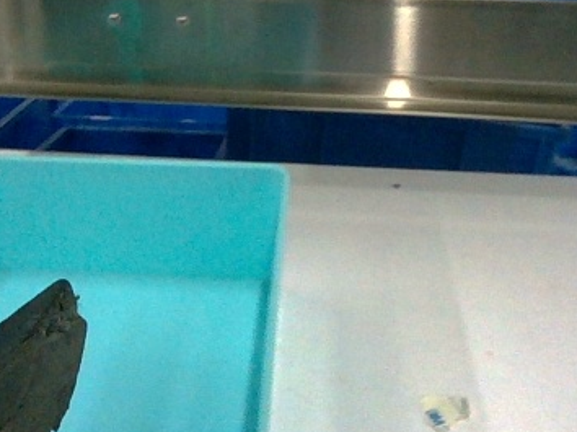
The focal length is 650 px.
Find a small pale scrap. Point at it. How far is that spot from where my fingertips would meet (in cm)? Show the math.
Where the fingertips would meet: pixel (349, 305), depth ≈ 10.1 cm
Small pale scrap: pixel (445, 411), depth ≈ 38.8 cm
Ahead = object depth - fingertip depth = 38.8 - 10.1 = 28.7 cm
Right of the fingertips ≈ 8.3 cm
Down from the fingertips ≈ 12.9 cm
Distance = √(ahead² + right² + down²) = √(28.7² + 8.3² + 12.9²) = 32.5 cm
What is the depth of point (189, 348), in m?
0.430
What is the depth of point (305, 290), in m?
0.474
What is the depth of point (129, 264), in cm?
48.0
